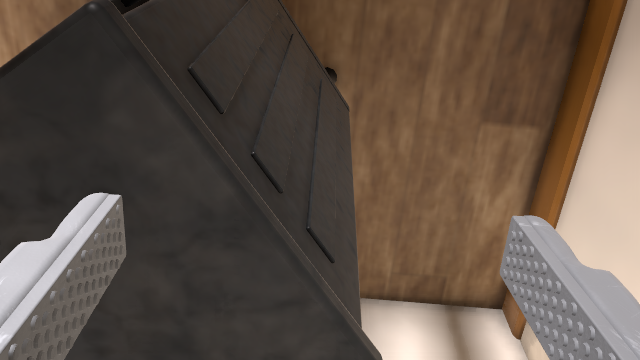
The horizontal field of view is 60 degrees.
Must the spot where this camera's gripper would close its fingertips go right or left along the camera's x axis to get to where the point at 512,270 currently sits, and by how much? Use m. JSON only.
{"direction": "right", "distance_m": 0.055}

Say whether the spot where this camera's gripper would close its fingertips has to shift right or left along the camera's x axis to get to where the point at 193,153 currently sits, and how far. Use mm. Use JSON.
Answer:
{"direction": "left", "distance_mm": 72}

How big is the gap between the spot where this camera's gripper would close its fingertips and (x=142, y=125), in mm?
188

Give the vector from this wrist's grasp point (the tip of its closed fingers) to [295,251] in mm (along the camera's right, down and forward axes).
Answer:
(-15, 30, 199)

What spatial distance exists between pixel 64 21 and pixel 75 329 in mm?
219

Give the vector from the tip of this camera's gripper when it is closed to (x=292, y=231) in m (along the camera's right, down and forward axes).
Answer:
(-0.019, 0.022, 0.247)

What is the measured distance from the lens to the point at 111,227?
149 mm

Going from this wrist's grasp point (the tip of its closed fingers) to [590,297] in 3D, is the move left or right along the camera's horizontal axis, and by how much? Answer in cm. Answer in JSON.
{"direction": "right", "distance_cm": 6.0}

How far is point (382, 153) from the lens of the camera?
44.09 inches

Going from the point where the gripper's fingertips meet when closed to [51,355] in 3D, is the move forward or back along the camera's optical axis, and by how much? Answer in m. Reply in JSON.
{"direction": "back", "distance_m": 0.049}

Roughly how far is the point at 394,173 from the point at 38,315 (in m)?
1.052

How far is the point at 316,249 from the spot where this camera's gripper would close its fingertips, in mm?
276

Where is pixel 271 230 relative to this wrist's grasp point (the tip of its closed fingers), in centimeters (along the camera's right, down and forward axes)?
(-3.0, 1.5, 18.5)

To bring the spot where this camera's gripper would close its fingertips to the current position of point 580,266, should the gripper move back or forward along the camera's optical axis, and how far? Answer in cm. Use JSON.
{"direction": "back", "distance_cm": 2.9}

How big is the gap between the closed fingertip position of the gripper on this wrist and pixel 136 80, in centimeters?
18.6

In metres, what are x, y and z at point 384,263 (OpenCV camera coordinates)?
(0.143, 0.185, 1.238)

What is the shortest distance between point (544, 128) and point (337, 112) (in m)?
0.501

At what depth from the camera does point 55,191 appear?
33.6 cm

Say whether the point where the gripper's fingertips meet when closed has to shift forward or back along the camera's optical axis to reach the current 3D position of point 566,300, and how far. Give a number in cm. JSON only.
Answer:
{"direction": "back", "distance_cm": 3.7}

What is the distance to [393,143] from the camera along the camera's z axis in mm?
1110
